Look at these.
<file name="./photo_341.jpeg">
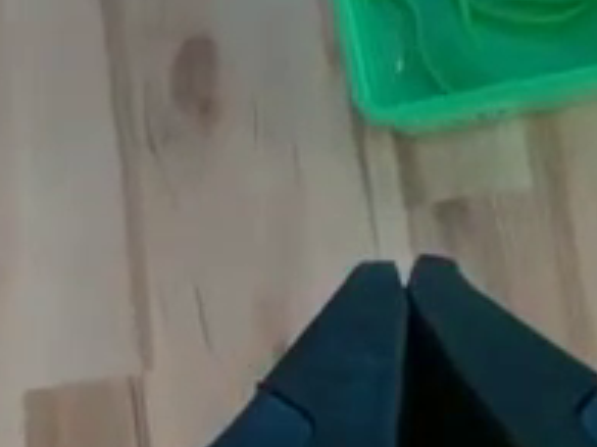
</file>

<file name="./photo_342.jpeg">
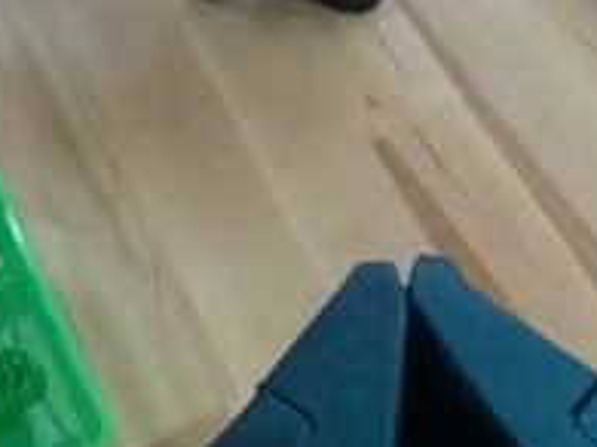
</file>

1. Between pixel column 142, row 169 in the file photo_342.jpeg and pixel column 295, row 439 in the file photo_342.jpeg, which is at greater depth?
Pixel column 142, row 169 in the file photo_342.jpeg
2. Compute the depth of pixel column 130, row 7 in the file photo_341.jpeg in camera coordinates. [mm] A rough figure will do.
Approx. 361mm
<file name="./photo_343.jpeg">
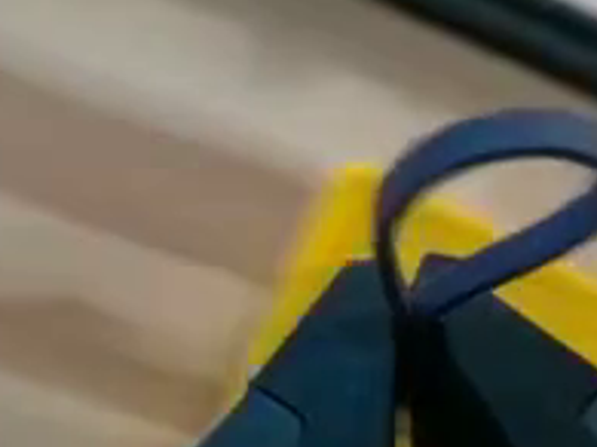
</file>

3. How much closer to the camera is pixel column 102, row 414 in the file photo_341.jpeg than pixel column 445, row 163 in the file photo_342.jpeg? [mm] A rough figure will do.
66mm
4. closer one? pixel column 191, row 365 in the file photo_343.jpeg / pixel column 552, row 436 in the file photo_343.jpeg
Pixel column 552, row 436 in the file photo_343.jpeg
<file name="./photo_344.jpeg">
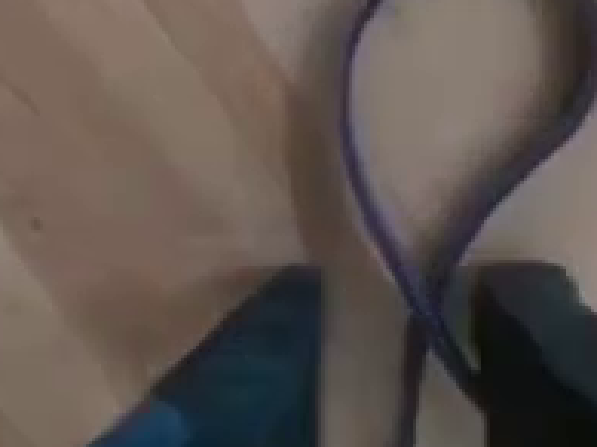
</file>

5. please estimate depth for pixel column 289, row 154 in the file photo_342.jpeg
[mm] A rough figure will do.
Approx. 402mm
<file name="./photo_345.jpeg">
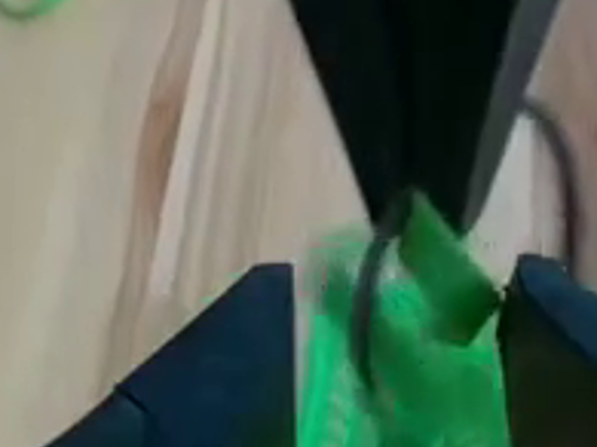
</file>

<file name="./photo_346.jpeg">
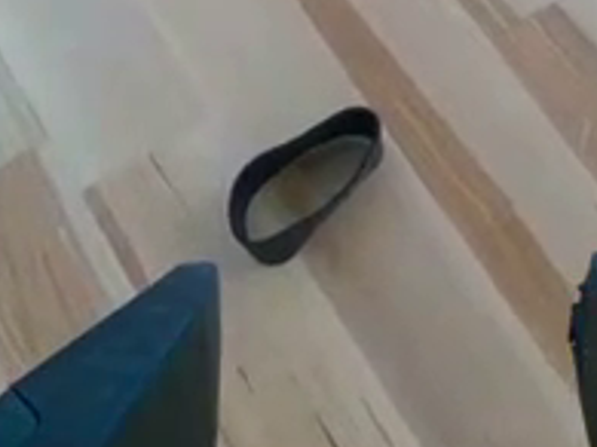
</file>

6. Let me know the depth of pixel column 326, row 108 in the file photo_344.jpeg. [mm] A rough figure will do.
Approx. 98mm
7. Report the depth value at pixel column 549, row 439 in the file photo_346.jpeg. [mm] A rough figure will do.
Approx. 284mm
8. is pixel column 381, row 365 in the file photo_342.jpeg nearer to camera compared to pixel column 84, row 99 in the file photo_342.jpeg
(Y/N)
Y
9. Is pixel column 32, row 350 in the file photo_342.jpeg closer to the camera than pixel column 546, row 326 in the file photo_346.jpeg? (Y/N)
N
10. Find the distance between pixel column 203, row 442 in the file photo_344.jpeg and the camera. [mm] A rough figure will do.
Approx. 66mm
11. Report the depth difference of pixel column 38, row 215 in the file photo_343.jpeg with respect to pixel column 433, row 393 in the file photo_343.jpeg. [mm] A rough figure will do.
Approx. 187mm
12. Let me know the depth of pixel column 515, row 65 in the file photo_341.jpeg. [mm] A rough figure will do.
Approx. 337mm
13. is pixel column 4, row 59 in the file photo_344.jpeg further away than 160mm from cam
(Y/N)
N
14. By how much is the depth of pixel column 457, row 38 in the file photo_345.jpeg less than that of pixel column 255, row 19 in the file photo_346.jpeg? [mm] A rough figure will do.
217mm
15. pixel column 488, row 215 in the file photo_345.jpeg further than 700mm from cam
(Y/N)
N
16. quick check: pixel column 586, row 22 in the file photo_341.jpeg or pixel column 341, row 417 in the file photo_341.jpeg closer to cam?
Pixel column 341, row 417 in the file photo_341.jpeg
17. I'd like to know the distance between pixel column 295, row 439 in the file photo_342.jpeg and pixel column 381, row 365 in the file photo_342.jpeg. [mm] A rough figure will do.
Approx. 13mm
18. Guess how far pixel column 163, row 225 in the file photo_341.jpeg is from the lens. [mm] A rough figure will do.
Approx. 341mm
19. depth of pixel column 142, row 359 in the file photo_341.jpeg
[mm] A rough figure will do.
Approx. 331mm
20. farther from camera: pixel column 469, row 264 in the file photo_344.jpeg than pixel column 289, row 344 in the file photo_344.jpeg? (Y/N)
Y
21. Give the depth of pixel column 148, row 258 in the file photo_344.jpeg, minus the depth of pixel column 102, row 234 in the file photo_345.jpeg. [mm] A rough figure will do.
-260mm
